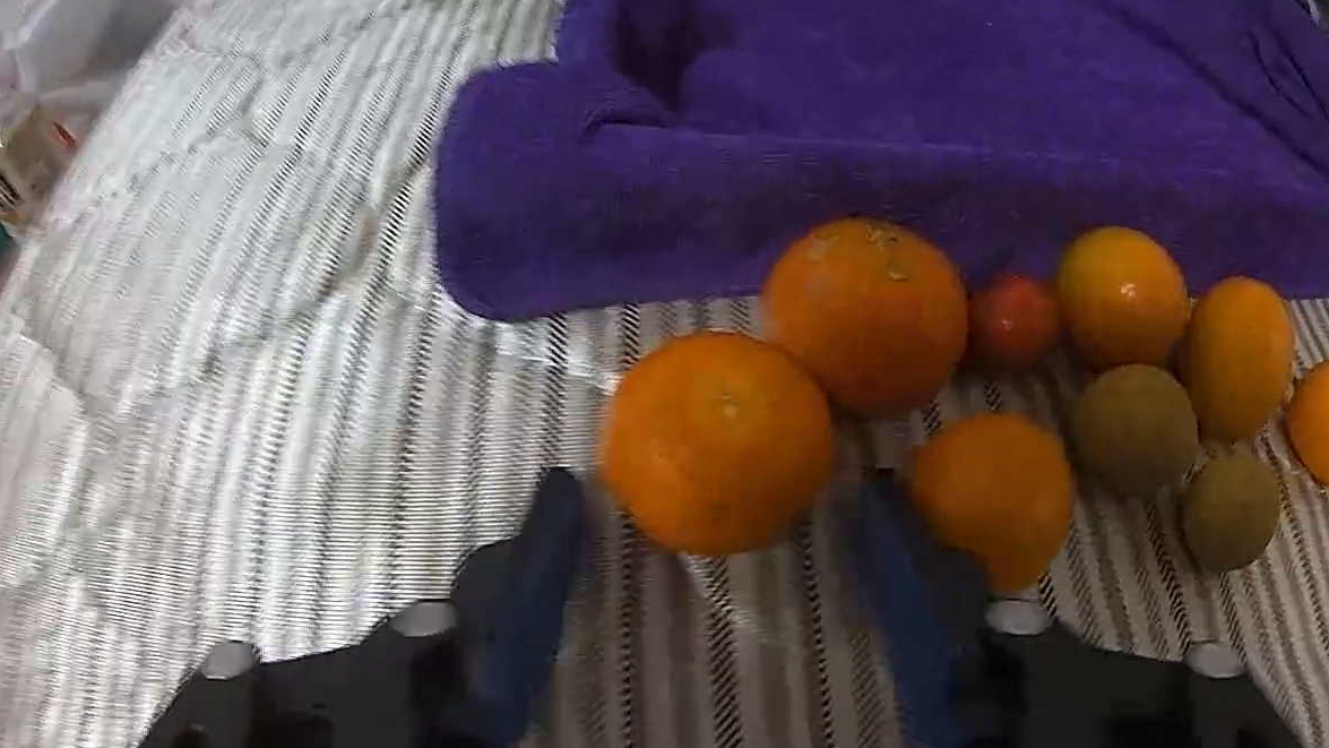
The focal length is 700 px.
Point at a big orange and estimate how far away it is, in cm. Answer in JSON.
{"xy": [717, 457], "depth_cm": 10.7}
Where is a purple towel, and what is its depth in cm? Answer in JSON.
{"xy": [958, 123], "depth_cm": 19.2}
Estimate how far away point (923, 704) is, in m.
0.069
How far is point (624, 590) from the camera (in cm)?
11.8
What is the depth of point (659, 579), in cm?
11.9
